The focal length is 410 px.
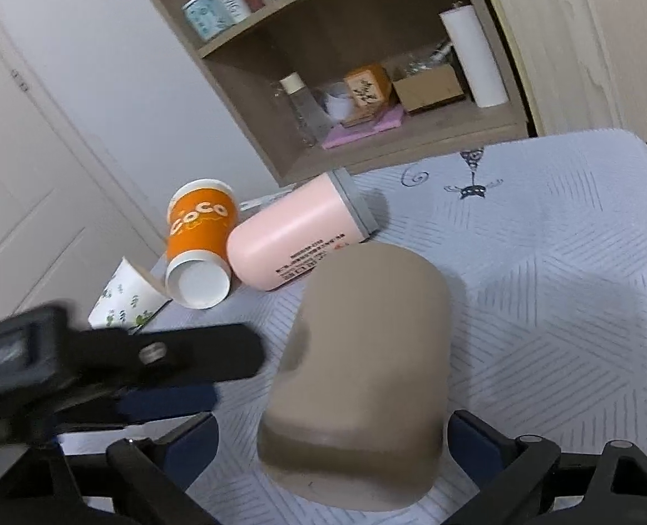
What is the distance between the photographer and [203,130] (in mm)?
1228

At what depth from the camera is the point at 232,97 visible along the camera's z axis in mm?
727

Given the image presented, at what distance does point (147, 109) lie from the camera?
4.003 feet

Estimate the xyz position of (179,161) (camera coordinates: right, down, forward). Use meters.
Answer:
(-0.488, -0.357, 1.341)

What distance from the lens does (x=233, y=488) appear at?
20.4 centimetres

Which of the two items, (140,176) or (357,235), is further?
(140,176)

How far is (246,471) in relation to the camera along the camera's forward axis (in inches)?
8.22

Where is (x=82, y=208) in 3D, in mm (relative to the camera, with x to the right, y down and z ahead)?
(-839, -219, 1275)

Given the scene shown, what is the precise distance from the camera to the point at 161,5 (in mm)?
604

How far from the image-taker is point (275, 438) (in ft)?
0.358

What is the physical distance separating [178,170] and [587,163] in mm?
1327

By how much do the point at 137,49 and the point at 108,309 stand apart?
41.19 inches

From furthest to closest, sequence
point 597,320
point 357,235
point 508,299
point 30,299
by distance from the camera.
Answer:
point 30,299 > point 357,235 > point 508,299 > point 597,320

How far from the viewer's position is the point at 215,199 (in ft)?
1.375

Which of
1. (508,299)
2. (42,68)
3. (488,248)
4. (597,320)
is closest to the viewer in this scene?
(597,320)

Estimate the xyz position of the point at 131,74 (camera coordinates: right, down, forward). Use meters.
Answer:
(-0.609, -0.627, 1.136)

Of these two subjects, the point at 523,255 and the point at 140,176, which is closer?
the point at 523,255

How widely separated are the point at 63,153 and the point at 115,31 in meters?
0.473

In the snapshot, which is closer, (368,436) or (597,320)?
(368,436)

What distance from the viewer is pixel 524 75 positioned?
469 millimetres

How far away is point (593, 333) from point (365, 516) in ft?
0.461

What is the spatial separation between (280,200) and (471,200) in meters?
0.147

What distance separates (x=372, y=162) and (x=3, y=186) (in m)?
1.146
